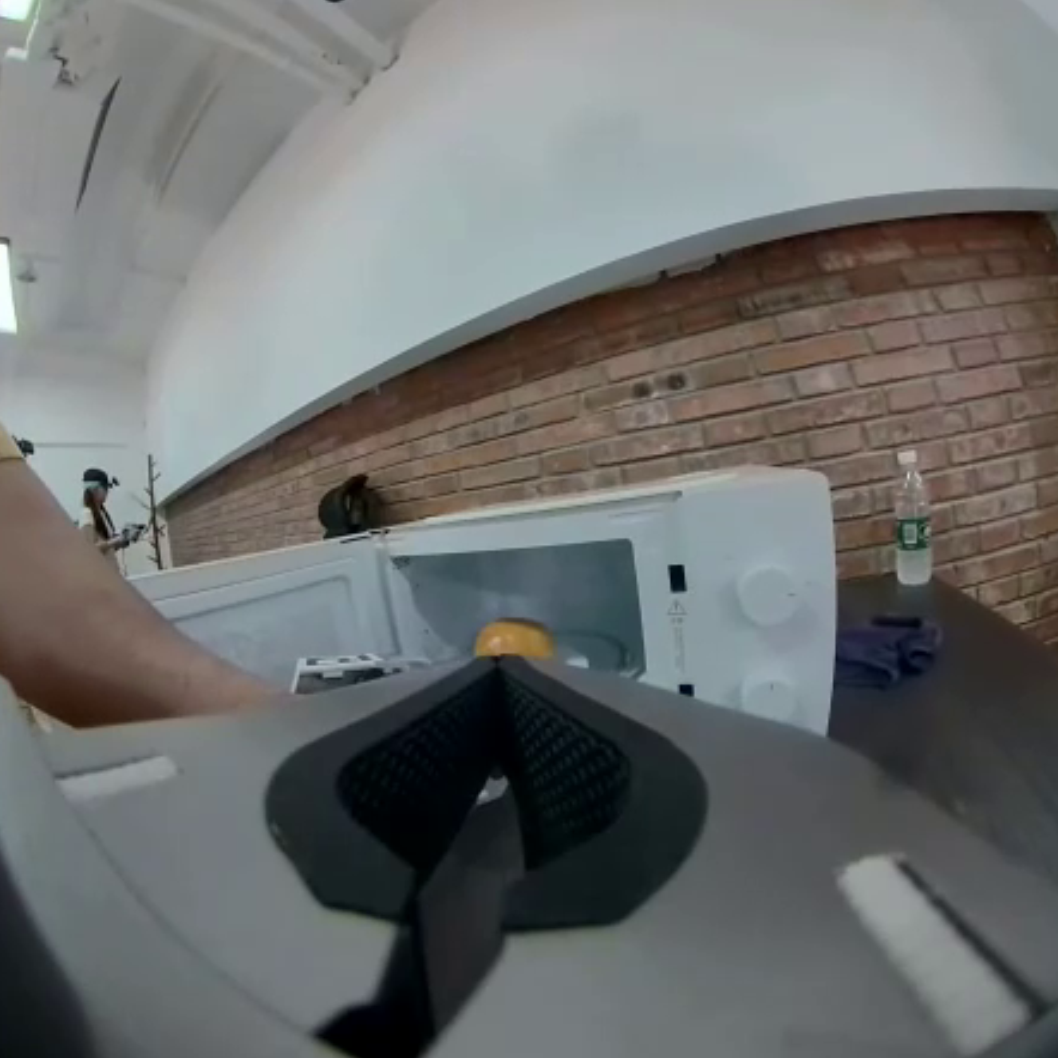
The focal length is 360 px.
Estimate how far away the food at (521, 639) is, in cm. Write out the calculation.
Physical size ≈ 8.8 cm
Opposite edges: (477, 639), (554, 639)
Size in the image = 554 - 477 = 77 px
Distance from the camera = focal length * physical size / size in the image = 360 * 8.8 / 77 = 41.1 cm
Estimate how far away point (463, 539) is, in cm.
35.5
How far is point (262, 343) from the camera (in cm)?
127.9
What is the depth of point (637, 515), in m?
0.269
